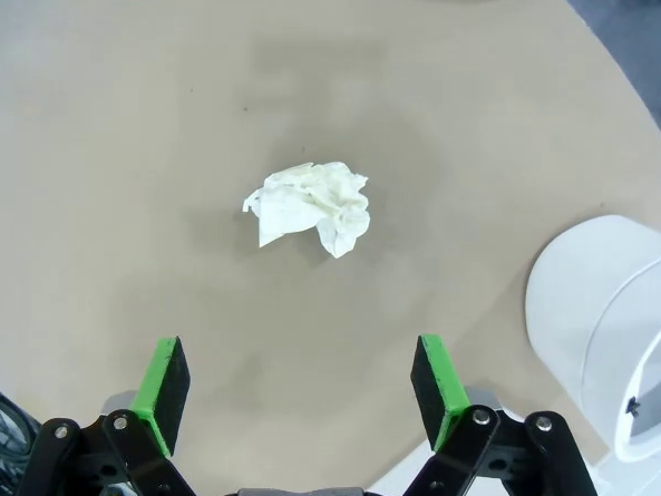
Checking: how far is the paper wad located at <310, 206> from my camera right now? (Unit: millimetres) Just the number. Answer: 233
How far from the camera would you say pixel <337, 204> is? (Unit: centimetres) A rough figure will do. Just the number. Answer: 24
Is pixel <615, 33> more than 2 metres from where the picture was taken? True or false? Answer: false
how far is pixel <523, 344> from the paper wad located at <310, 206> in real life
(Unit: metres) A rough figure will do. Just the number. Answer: 0.22
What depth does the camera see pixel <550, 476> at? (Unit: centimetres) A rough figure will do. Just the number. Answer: 7
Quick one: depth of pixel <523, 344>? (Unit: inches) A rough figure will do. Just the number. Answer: 12
